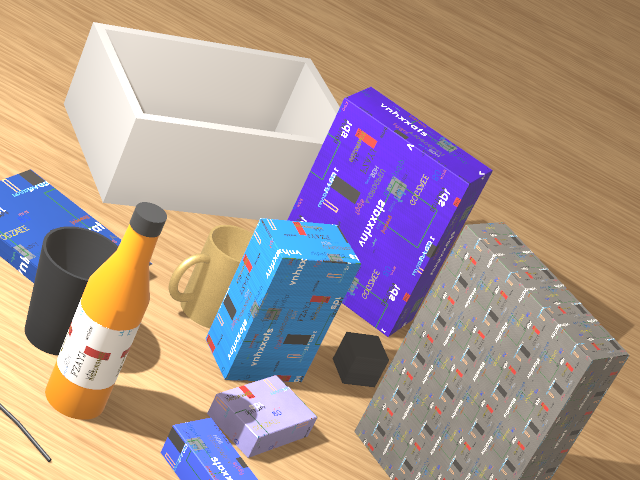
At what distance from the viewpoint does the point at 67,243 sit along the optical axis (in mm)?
1643

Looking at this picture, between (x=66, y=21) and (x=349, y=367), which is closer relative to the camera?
(x=349, y=367)

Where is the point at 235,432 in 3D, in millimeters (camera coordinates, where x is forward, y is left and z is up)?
(1635, 84, -191)

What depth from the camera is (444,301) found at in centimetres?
161.4

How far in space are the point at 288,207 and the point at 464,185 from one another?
287 millimetres

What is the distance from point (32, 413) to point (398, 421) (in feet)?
1.22

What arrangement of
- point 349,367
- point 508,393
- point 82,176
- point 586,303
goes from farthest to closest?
point 586,303 → point 82,176 → point 349,367 → point 508,393

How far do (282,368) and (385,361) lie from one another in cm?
12.2

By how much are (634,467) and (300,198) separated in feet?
1.61

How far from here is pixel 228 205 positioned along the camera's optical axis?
1959 mm

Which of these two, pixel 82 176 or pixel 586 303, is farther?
pixel 586 303

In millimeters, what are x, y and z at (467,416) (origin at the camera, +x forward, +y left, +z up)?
(1599, -143, -171)

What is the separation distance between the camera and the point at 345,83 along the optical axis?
93.60 inches

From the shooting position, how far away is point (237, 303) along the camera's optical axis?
1.70 metres

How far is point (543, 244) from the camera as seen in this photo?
2220 millimetres

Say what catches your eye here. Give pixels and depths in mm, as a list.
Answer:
- box [282,300]: 1668 mm

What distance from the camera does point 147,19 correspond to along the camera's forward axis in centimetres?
229.8

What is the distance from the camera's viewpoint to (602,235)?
2.31m
